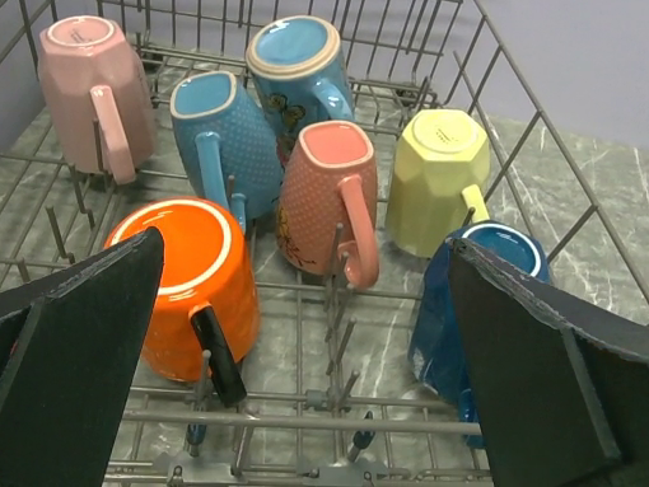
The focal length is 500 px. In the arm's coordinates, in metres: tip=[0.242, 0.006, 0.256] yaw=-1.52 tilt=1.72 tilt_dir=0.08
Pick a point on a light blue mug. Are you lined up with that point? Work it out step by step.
Light blue mug: at (225, 137)
Spot straight below the gripper: below the picture
Error right in the picture: about -0.043 m
Error up in the picture: about 0.190 m
Picture right, in the arm's axes = (cos(yaw), sin(yaw)) = (cos(-1.52), sin(-1.52)) = (0.051, -0.999)
Picture up, in the arm's axes = (-sin(yaw), cos(yaw)) = (0.999, 0.051)
Move = error right * picture right + error up * picture up = -0.043 * (0.051, -0.999) + 0.190 * (0.999, 0.051) = (0.188, 0.053) m
Target = tip + move = (0.242, 0.006) + (0.188, 0.053) = (0.430, 0.059) m
Length of the move = sqrt(0.188^2 + 0.053^2) = 0.195 m
Lined up (within 0.02 m)? 0.195 >= 0.02, so no
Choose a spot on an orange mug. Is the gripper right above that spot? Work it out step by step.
Orange mug: at (205, 309)
Spot straight below the gripper: below the picture
Error right in the picture: about -0.031 m
Error up in the picture: about 0.054 m
Picture right, in the arm's axes = (cos(yaw), sin(yaw)) = (cos(-1.52), sin(-1.52)) = (0.051, -0.999)
Picture up, in the arm's axes = (-sin(yaw), cos(yaw)) = (0.999, 0.051)
Move = error right * picture right + error up * picture up = -0.031 * (0.051, -0.999) + 0.054 * (0.999, 0.051) = (0.052, 0.034) m
Target = tip + move = (0.242, 0.006) + (0.052, 0.034) = (0.294, 0.040) m
Length of the move = sqrt(0.052^2 + 0.034^2) = 0.062 m
Lined up (within 0.02 m)? 0.062 >= 0.02, so no
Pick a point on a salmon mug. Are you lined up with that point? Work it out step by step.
Salmon mug: at (89, 69)
Spot straight below the gripper: below the picture
Error right in the picture: about -0.152 m
Error up in the picture: about 0.229 m
Picture right, in the arm's axes = (cos(yaw), sin(yaw)) = (cos(-1.52), sin(-1.52)) = (0.051, -0.999)
Picture up, in the arm's axes = (-sin(yaw), cos(yaw)) = (0.999, 0.051)
Move = error right * picture right + error up * picture up = -0.152 * (0.051, -0.999) + 0.229 * (0.999, 0.051) = (0.221, 0.164) m
Target = tip + move = (0.242, 0.006) + (0.221, 0.164) = (0.463, 0.170) m
Length of the move = sqrt(0.221^2 + 0.164^2) = 0.275 m
Lined up (within 0.02 m)? 0.275 >= 0.02, so no
